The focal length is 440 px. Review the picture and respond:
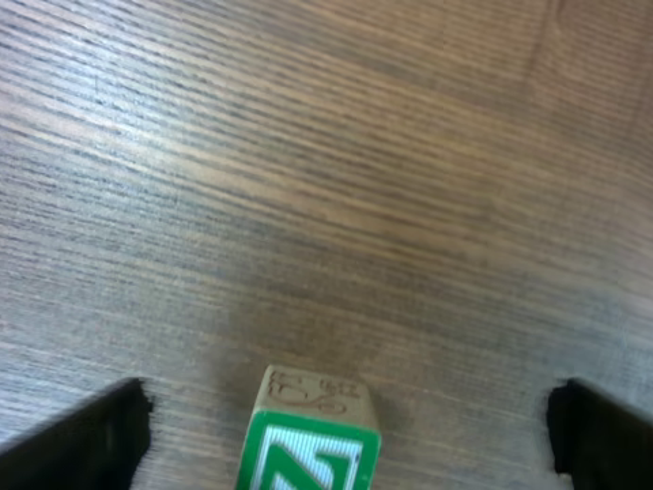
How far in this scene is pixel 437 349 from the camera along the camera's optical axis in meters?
0.128

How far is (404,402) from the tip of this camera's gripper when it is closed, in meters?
0.040

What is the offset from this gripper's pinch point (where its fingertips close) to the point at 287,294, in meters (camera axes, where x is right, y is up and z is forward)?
(-0.017, 0.020, 0.033)

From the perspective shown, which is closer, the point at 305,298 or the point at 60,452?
the point at 60,452

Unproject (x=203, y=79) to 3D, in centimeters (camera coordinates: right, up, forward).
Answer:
(-3.4, 4.6, 12.5)

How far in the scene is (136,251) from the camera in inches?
4.97

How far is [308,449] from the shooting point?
0.097 metres

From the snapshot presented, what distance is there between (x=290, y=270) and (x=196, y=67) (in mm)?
62

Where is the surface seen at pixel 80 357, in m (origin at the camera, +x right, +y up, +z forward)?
(-0.068, -0.031, 0.128)

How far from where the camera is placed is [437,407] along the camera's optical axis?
0.129m

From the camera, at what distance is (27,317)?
127mm

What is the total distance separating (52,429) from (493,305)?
0.109m

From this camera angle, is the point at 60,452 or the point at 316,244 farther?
the point at 316,244

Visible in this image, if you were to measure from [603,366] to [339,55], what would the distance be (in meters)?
0.122

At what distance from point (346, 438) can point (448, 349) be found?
4.6cm

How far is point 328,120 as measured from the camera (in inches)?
4.93

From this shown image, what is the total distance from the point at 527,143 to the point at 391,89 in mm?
43

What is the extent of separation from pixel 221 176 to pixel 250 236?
1.9 cm

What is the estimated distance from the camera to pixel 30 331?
127mm

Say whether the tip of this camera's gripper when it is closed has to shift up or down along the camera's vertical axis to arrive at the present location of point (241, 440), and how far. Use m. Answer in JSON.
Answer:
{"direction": "down", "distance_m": 0.023}

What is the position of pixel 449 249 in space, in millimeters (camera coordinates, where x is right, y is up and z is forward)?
(36, -1, 127)

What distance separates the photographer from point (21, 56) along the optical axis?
4.88 inches

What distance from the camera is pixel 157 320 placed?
0.418ft

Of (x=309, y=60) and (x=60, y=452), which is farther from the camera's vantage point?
(x=309, y=60)

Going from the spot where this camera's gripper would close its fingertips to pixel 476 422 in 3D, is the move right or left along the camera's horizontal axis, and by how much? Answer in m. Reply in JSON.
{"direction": "right", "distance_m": 0.039}
